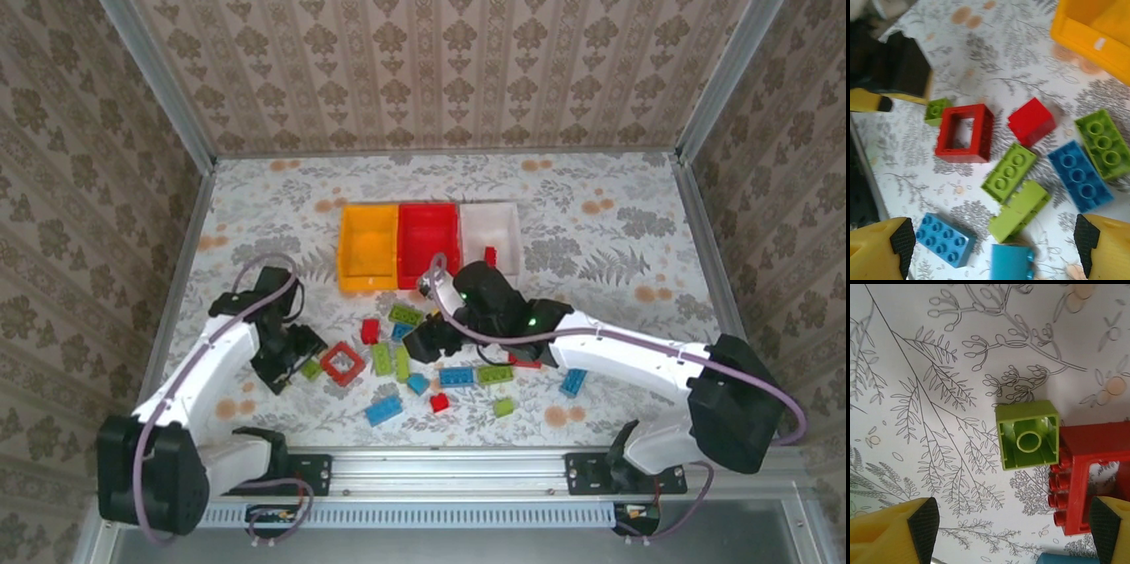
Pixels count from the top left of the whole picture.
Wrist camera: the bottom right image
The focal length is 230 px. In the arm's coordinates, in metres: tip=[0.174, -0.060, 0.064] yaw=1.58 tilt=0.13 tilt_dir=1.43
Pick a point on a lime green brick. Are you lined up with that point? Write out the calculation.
Lime green brick: pixel (1028, 434)
Spot straight below the gripper: (1004, 457)
Gap right in the image ~ 0.014 m
Gap up in the image ~ 0.010 m
Image right, in the arm's axes = (cos(yaw), sin(yaw)) = (cos(1.58), sin(1.58)) = (-0.009, 1.000)
Image up, in the arm's axes = (-sin(yaw), cos(yaw)) = (-1.000, -0.009)
Move = gap right * image right + gap up * image up = 0.014 * (-0.009, 1.000) + 0.010 * (-1.000, -0.009) = (-0.010, 0.014) m
Target = tip + move = (0.174, -0.060) + (-0.010, 0.014) = (0.164, -0.046) m
Length of the move = sqrt((-0.010)**2 + 0.014**2) = 0.017 m
Lined up (within 0.02 m)? 0.017 < 0.02, so yes
